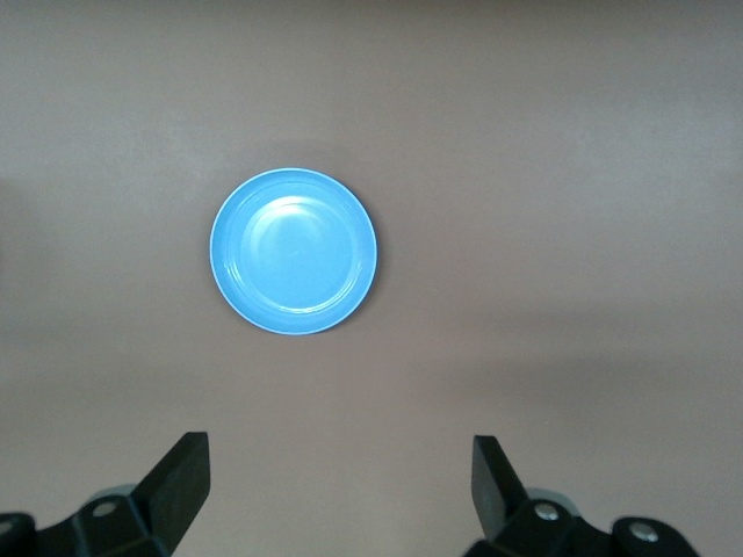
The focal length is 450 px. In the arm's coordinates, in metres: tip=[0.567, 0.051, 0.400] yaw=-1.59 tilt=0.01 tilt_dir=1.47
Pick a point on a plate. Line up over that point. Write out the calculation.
Plate: at (293, 246)
Spot straight below the gripper: (367, 293)
Gap right in the picture ≈ -0.089 m
Gap up in the picture ≈ 0.058 m
Picture right, in the arm's axes = (cos(yaw), sin(yaw)) = (cos(-1.59), sin(-1.59)) = (-0.019, -1.000)
Picture up, in the arm's axes = (-sin(yaw), cos(yaw)) = (1.000, -0.019)
Move = gap right * picture right + gap up * picture up = -0.089 * (-0.019, -1.000) + 0.058 * (1.000, -0.019) = (0.060, 0.088) m
Target = tip + move = (0.567, 0.051) + (0.060, 0.088) = (0.627, 0.139) m
Length of the move = sqrt(0.060^2 + 0.088^2) = 0.107 m
Lined up already (within 0.02 m)? 0.107 >= 0.02, so no
